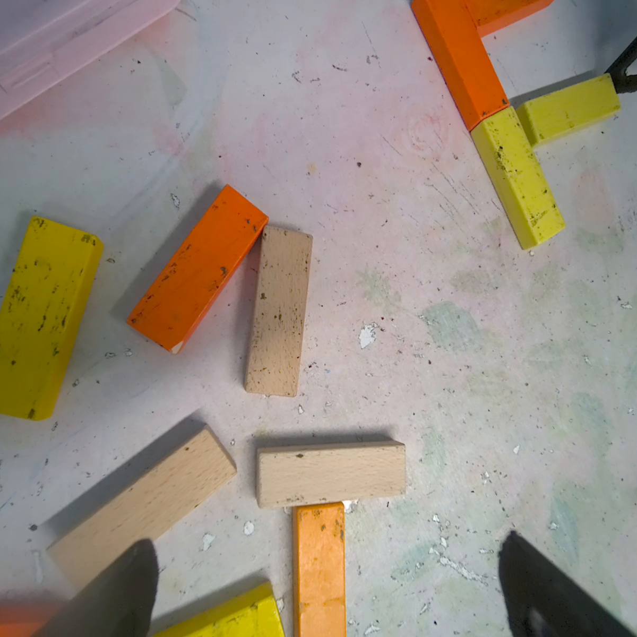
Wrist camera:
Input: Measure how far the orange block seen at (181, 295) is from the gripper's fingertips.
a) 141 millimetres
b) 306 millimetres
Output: a) 141 millimetres
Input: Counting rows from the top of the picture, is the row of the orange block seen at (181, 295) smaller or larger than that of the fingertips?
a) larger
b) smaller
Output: b) smaller
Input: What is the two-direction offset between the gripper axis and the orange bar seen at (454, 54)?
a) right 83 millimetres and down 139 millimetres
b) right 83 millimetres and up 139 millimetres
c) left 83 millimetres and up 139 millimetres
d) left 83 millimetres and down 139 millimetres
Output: b) right 83 millimetres and up 139 millimetres
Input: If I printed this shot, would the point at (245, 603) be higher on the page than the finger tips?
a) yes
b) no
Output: b) no
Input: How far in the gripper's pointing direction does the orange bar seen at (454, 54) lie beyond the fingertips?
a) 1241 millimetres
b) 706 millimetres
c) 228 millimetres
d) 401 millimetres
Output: c) 228 millimetres
